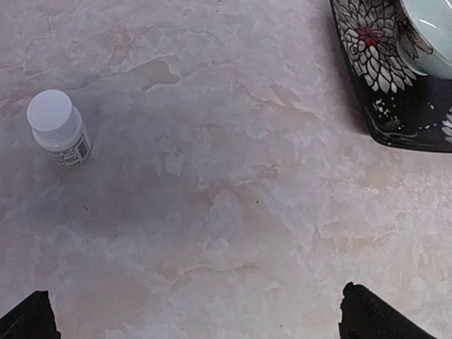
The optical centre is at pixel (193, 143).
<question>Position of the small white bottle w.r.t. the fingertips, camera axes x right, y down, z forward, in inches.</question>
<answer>(-3.1, -2.3, 3.6)</answer>
